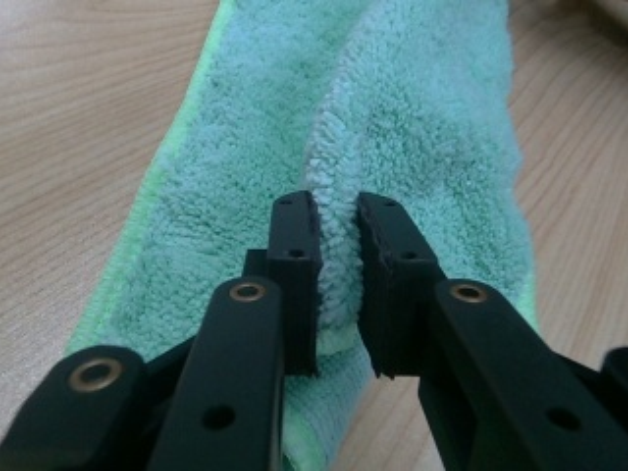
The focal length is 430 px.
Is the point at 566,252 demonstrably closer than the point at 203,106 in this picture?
No

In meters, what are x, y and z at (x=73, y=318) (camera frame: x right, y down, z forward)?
(-0.060, 0.021, 0.105)

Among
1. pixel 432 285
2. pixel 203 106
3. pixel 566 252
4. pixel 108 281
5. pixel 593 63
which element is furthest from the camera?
pixel 593 63

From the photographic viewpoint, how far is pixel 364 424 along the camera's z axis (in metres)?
0.113

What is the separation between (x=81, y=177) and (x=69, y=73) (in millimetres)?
41

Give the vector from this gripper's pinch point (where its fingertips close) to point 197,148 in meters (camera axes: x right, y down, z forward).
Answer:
(-0.038, -0.021, 0.019)

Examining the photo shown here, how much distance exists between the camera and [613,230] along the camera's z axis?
18.0 cm

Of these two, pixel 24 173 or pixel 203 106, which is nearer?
pixel 24 173

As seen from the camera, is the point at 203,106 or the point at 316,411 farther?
the point at 203,106

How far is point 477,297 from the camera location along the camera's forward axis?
0.074m

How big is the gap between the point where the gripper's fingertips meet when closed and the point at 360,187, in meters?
0.018

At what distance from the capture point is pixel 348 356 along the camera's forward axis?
0.106 m

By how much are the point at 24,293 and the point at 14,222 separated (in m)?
0.020

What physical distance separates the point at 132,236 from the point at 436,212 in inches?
3.59

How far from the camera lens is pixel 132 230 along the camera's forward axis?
11.2 centimetres

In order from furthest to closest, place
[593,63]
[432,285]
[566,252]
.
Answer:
[593,63]
[566,252]
[432,285]

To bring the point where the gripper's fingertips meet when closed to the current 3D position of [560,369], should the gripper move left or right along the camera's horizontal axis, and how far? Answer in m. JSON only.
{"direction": "right", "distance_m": 0.030}

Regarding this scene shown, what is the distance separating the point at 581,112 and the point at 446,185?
0.401 ft

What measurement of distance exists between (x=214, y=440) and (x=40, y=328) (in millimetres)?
77

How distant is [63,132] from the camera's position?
0.415ft

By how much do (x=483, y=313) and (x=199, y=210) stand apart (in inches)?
2.98

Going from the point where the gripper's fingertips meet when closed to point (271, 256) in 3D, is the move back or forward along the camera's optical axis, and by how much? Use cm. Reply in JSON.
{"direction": "back", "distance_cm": 2.7}

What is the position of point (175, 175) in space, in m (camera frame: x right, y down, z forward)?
(-0.039, -0.017, 0.118)

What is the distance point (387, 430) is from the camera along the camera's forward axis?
0.115 metres

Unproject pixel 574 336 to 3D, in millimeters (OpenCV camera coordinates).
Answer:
(90, 35, 148)

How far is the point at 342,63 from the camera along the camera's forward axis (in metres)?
0.134

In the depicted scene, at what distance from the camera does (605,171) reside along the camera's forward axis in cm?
19.7
